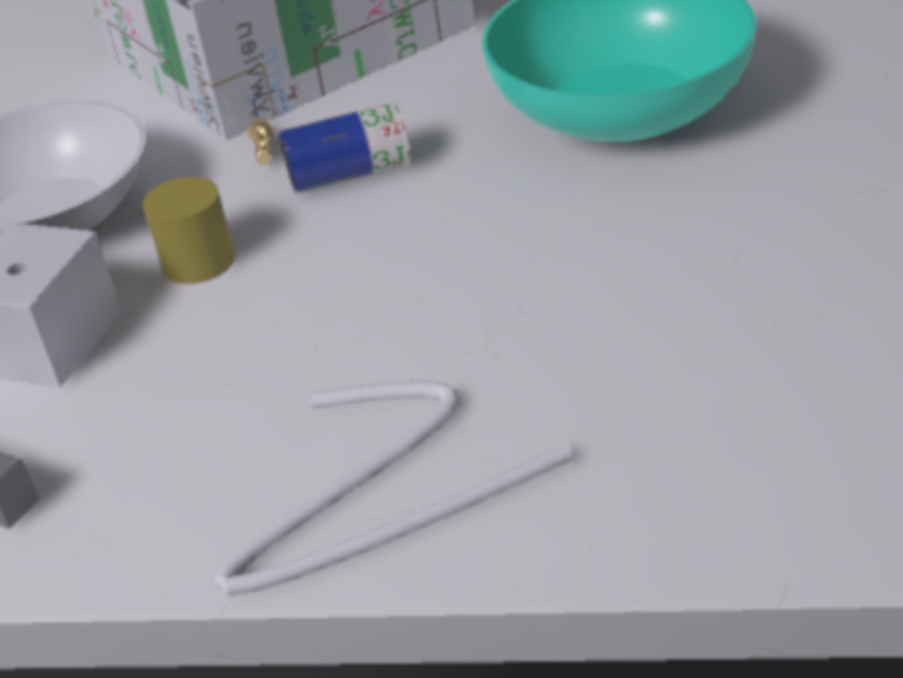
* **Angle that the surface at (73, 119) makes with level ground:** 63 deg
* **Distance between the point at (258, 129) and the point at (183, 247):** 4.9 inches
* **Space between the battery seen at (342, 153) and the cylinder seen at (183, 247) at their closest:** 1.7 inches
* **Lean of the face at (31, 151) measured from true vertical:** 41 deg
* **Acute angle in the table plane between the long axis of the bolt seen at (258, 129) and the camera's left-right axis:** 81 deg
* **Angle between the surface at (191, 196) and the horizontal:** 0 deg
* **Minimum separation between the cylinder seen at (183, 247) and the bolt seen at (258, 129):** 2.5 inches
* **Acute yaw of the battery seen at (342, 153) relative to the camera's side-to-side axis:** 16 deg
